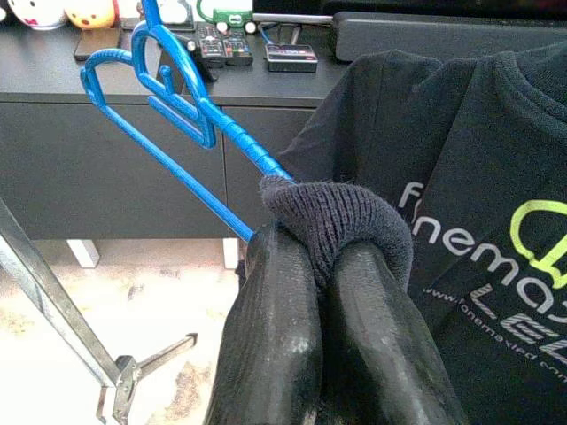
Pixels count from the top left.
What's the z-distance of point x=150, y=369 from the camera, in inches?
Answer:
23.6in.
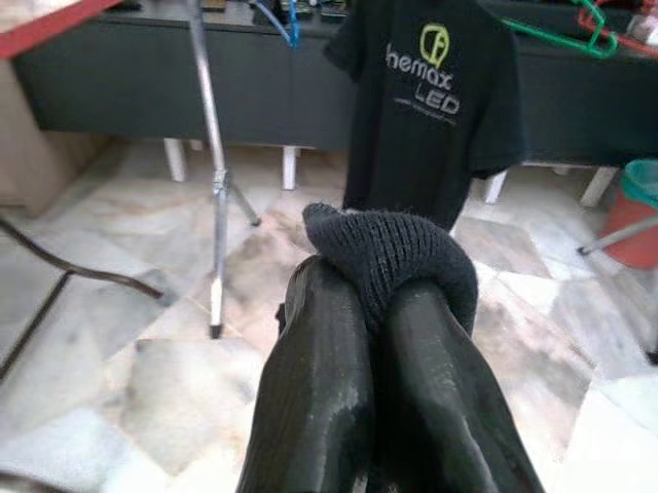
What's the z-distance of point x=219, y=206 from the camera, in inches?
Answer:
38.0in.
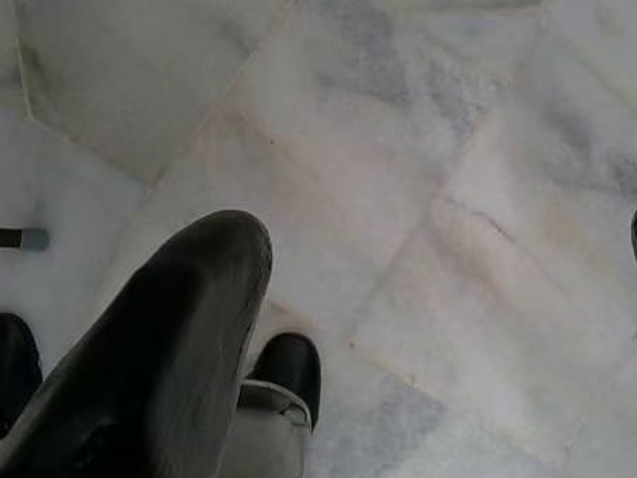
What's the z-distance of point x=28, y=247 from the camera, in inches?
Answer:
25.4in.
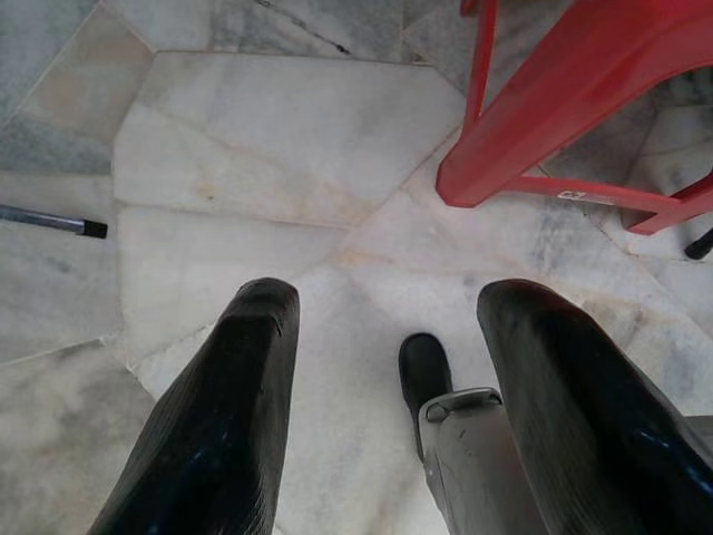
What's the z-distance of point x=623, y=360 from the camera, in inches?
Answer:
2.6in.
